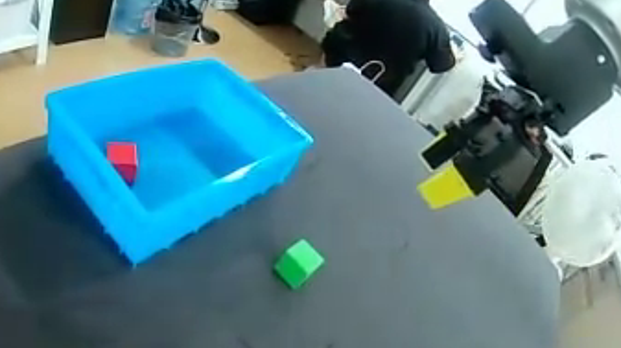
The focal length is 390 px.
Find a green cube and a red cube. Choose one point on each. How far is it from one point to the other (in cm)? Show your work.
Green cube: at (299, 264), depth ~ 34.8 cm
Red cube: at (122, 153), depth ~ 33.8 cm
Difference across the image ~ 19.1 cm
Depth difference = 34.8 - 33.8 = 1.0 cm
Total distance = sqrt(difference across the image**2 + depth difference**2) = sqrt(19.1**2 + 1.0**2) = 19.1 cm
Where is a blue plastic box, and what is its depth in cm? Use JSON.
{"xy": [216, 144], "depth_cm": 44.8}
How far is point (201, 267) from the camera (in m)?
0.338
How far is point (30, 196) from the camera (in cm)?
31.1
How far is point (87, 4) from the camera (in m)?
1.589
